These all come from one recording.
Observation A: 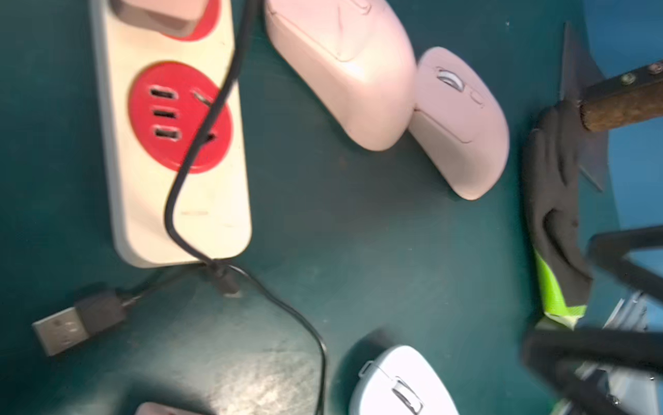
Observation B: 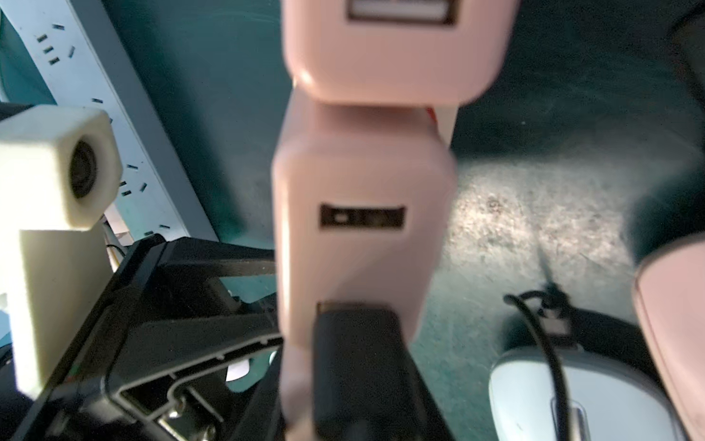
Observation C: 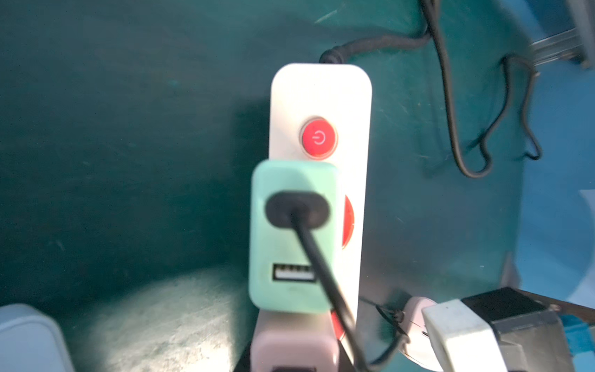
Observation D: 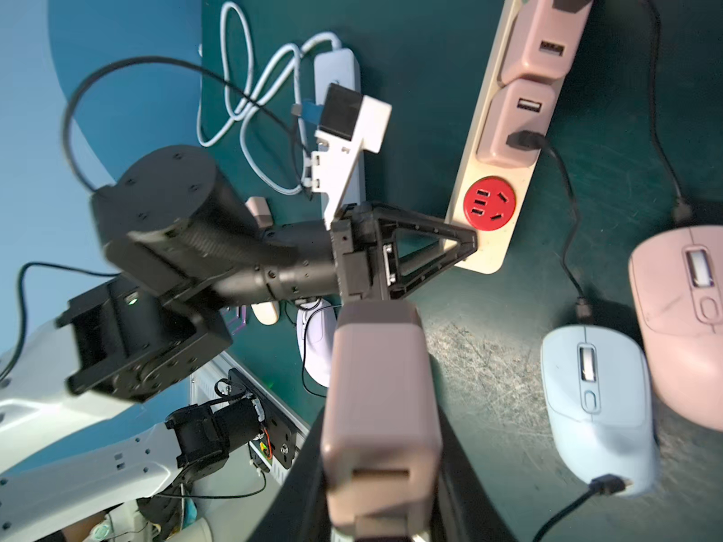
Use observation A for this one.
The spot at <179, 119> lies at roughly 4.9 in from the camera.
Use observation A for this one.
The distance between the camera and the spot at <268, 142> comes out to 7.1 in.
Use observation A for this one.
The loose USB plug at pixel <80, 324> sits 4.6 in from the camera.
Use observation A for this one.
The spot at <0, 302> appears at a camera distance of 4.2 in.
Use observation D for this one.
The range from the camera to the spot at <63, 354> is 7.7 in.
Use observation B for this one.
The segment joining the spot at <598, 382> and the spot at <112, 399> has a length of 6.6 in.
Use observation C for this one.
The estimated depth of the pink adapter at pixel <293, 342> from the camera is 2.6 in.
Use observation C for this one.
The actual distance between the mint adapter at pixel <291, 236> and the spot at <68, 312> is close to 3.7 in.
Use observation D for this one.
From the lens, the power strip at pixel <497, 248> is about 8.5 in away.
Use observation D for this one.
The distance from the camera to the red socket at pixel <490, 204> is 8.1 in.
